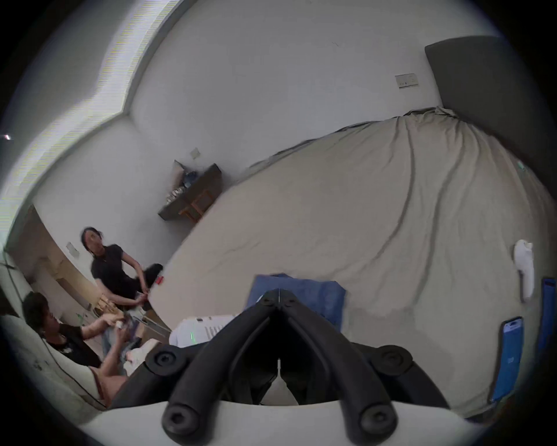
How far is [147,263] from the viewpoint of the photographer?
1.776 meters

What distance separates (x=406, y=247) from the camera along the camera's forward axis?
0.289m

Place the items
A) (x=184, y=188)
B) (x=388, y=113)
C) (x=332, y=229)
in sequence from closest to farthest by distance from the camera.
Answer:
(x=332, y=229) → (x=388, y=113) → (x=184, y=188)

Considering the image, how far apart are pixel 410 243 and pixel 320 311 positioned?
0.246 m

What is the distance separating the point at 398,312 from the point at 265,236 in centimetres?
48.0

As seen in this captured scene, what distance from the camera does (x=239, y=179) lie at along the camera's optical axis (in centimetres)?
147.4

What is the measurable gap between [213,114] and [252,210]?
1.236 m

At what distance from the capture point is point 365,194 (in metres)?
0.477

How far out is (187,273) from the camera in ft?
2.381

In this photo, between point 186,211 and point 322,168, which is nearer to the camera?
point 322,168

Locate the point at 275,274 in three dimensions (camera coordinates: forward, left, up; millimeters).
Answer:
(445, 9, -141)

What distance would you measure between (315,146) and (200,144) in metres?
1.337

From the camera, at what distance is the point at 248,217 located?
0.794 metres

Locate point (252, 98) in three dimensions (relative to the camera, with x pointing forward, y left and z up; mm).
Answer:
(1124, 219, 1057)

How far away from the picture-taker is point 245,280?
487 mm

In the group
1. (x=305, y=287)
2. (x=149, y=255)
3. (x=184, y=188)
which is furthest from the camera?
(x=149, y=255)

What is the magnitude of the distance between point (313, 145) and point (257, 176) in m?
0.492

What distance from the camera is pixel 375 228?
37.2 cm

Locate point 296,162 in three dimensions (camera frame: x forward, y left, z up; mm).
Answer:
(1016, -119, 392)

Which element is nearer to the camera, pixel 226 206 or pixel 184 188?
pixel 226 206

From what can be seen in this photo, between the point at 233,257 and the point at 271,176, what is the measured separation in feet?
2.122

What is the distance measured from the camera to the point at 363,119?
0.986m

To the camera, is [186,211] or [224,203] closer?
[224,203]
